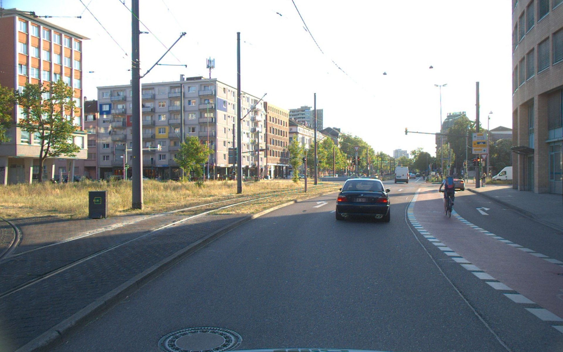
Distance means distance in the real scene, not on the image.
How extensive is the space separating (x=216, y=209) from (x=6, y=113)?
4557 centimetres

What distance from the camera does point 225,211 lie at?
18.4 meters

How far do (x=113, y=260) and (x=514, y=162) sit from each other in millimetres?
44020

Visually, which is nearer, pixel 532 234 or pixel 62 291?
pixel 62 291

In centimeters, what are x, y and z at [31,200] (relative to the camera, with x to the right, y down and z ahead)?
(-1375, 141, 2561)

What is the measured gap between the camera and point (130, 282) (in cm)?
622

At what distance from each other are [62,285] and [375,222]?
37.4 ft

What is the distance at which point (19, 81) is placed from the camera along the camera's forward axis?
211ft

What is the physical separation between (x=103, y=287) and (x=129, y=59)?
1380 cm

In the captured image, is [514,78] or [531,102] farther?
[514,78]

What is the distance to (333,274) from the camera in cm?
750

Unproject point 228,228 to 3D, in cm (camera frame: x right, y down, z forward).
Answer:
(-152, 139, 1253)

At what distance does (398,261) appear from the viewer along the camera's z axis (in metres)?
8.61

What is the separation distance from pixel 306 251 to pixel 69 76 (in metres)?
73.6

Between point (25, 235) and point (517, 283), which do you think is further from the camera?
point (25, 235)

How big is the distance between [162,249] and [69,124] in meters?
59.3

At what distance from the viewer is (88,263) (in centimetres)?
820

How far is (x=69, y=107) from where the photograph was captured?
2578 inches

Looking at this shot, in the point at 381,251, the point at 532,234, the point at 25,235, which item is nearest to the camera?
the point at 381,251

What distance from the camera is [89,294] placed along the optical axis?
18.9ft

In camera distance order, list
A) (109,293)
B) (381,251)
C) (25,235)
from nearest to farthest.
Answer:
(109,293) < (381,251) < (25,235)

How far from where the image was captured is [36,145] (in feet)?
220

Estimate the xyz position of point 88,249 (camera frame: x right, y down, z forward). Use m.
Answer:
(-4.07, 1.50, 9.78)
